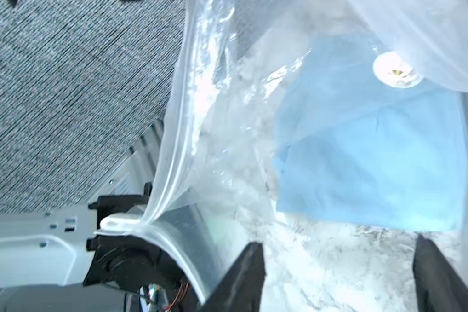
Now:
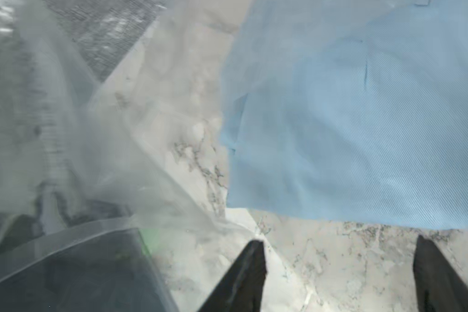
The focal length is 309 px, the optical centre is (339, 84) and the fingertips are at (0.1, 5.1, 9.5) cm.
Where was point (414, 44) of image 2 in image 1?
[412, 106]
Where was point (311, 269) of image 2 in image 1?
[330, 259]
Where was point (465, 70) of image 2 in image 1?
[444, 129]
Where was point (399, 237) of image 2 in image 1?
[394, 239]
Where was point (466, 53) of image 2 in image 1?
[447, 119]
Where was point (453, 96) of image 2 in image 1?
[436, 146]
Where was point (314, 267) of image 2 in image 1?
[332, 257]
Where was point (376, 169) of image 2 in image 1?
[380, 189]
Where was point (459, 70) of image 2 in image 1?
[441, 129]
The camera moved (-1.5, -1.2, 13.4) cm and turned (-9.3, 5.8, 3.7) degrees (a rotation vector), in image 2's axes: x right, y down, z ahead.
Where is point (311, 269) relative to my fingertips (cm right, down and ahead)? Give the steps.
Match in image 1: (330, 259)
Lens distortion: small
Without the rotation = (330, 259) rotated by (9.3, -5.8, -3.7) degrees = (309, 200)
Disparity in y = 200 - 269 = -69 px
Pixels from centre = 200 - 84 = 116 px
Depth = (focal length · move down - pixels from centre · move ahead) / disparity = (309 · (-1.2) - 116 · 13.4) / (-69) = (-370.8 - 1554.4) / (-69) = -1925.2 / (-69) = 27.9 cm
Right of the camera ≈ -2.6 cm
Down from the camera ≈ 15.6 cm
From the fingertips = (right, down, depth) - fingertips = (-2.6, 15.6, 27.9) - (0.1, 5.1, 9.5) = (-2.7, 10.5, 18.4) cm
Between the fingers? no
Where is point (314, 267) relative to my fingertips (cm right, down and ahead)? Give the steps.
Match in image 1: (332, 257)
Lens distortion: small
Without the rotation = (332, 257) rotated by (9.3, -5.8, -3.7) degrees = (311, 198)
Disparity in y = 198 - 267 = -69 px
Pixels from centre = 198 - 84 = 114 px
Depth = (focal length · move down - pixels from centre · move ahead) / disparity = (309 · (-1.2) - 114 · 13.4) / (-69) = (-370.8 - 1527.6) / (-69) = -1898.4 / (-69) = 27.5 cm
Right of the camera ≈ -2.3 cm
Down from the camera ≈ 15.1 cm
From the fingertips = (right, down, depth) - fingertips = (-2.3, 15.1, 27.5) - (0.1, 5.1, 9.5) = (-2.4, 10.0, 18.0) cm
Between the fingers? no
